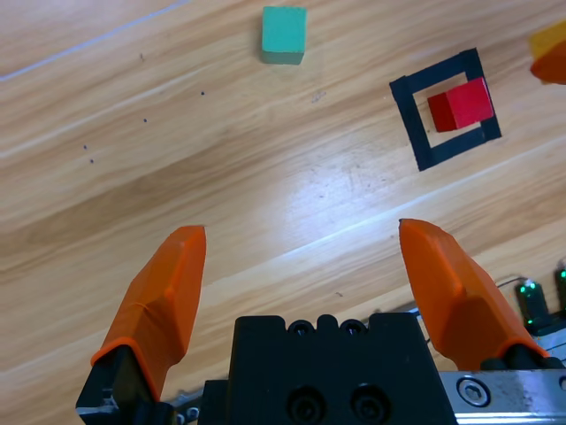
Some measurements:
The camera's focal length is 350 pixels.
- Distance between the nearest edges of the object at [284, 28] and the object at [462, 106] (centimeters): 14.1 cm
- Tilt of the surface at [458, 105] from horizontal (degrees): 1°
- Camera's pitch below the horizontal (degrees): 81°
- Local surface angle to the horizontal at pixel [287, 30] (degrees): 1°
